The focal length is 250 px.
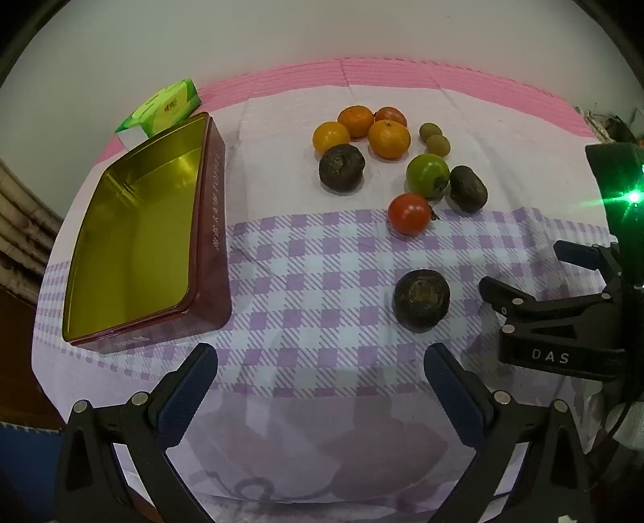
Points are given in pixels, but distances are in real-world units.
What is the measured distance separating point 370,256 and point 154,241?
0.204 meters

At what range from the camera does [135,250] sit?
0.206 metres

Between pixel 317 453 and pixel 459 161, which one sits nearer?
pixel 317 453

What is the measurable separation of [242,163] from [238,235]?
0.092 meters

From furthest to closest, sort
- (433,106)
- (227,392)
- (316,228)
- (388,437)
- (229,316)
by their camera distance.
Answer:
(433,106) > (316,228) > (229,316) > (227,392) > (388,437)

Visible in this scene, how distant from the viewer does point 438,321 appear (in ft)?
0.455

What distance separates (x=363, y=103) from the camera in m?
0.262

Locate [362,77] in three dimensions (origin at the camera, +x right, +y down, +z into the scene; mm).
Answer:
(67, -310, 297)

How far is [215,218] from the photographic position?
17.8 centimetres

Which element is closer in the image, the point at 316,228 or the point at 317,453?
the point at 317,453

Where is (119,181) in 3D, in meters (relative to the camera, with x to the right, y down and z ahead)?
(-0.262, -0.121, 0.229)

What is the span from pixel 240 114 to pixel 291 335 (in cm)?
30.5

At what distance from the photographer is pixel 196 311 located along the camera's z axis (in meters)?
0.134

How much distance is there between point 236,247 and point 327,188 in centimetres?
9.1

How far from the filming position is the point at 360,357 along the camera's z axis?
0.488 feet

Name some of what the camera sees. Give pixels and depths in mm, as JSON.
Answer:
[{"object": "open maroon toffee tin", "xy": [133, 241], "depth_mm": 212}, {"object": "green tomato", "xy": [426, 174], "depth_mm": 166}, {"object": "red tomato", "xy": [409, 213], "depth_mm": 160}, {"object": "green tissue pack", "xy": [165, 107], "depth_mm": 263}]

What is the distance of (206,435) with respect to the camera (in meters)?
0.135

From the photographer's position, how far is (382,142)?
0.634 ft
